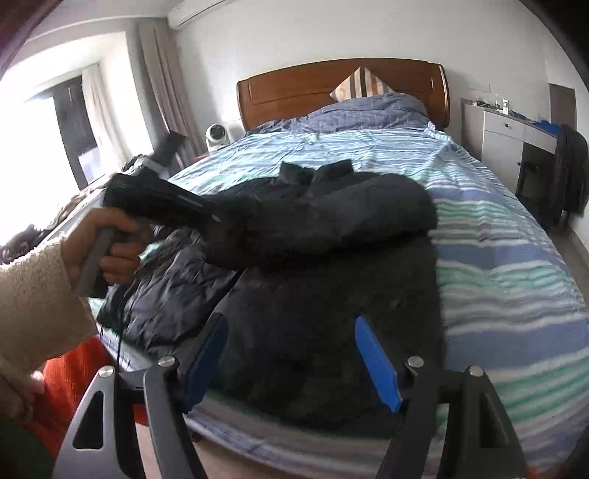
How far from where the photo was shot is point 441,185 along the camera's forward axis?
0.461m

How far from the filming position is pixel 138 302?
10.22 inches

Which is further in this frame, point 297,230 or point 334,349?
point 297,230

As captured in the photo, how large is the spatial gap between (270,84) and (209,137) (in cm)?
81.1

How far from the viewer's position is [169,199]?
0.194 meters

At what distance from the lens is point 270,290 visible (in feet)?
0.802

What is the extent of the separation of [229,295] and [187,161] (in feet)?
8.019

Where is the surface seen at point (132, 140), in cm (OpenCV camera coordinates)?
(-178.4, -130.9, 187.2)

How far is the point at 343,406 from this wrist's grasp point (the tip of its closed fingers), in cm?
9.1

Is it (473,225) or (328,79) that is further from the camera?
(328,79)

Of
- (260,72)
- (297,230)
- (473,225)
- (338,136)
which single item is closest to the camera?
(297,230)

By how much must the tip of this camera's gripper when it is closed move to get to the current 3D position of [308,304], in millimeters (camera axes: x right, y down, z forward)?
(18, 13, 96)

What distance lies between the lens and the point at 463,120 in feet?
4.078

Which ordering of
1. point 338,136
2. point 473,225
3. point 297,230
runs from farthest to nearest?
point 338,136 > point 473,225 > point 297,230

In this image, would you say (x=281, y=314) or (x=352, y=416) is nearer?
(x=352, y=416)

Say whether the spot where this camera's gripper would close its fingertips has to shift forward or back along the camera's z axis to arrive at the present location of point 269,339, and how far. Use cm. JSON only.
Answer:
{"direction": "forward", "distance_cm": 6.9}

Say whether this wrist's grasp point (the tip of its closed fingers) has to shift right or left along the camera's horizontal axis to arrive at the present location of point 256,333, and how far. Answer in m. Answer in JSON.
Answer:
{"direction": "left", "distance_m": 0.032}

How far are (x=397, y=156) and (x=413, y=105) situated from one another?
86.2cm

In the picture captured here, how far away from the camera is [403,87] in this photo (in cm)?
120.0

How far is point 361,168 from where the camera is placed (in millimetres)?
685

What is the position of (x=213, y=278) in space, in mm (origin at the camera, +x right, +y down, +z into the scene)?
(-101, 30, 288)

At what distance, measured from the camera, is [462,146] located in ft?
4.451

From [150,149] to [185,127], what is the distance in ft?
1.513

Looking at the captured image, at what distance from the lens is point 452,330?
197 mm

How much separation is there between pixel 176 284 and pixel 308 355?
0.662 ft

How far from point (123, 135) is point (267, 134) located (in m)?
1.928

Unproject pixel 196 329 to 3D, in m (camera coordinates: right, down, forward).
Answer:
(-0.101, 0.080, 0.222)
